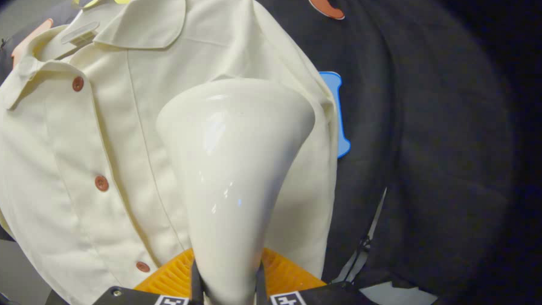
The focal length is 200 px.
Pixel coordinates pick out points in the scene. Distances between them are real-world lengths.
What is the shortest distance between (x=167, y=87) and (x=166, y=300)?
0.162 meters

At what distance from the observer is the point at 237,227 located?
0.090 m

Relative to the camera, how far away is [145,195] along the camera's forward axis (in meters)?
0.126

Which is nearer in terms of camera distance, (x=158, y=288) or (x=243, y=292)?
(x=158, y=288)

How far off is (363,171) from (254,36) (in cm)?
59.3

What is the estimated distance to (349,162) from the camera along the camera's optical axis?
24.31 inches

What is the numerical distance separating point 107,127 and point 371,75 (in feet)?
2.547

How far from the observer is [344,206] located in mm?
616

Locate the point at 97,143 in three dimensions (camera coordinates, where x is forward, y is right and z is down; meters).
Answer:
(0.109, -0.131, -0.011)

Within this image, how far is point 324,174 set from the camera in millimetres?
192

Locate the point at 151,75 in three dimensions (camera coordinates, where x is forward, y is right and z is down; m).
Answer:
(0.127, -0.092, -0.075)

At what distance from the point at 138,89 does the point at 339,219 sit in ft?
2.228

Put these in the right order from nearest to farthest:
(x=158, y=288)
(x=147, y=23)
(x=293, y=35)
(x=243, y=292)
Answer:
(x=158, y=288) → (x=243, y=292) → (x=147, y=23) → (x=293, y=35)

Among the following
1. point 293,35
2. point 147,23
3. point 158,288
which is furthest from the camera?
point 293,35

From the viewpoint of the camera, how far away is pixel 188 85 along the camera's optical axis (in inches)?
5.58

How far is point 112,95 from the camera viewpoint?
0.113 meters

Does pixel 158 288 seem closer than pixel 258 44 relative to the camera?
Yes

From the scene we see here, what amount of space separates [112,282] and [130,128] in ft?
0.595

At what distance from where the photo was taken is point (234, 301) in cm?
8.1

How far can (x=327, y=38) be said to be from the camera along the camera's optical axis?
1.899 ft

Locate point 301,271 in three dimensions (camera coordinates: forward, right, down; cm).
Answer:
(9.4, 2.1, 7.6)

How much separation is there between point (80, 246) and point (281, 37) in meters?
0.312

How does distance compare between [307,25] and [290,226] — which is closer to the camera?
[290,226]
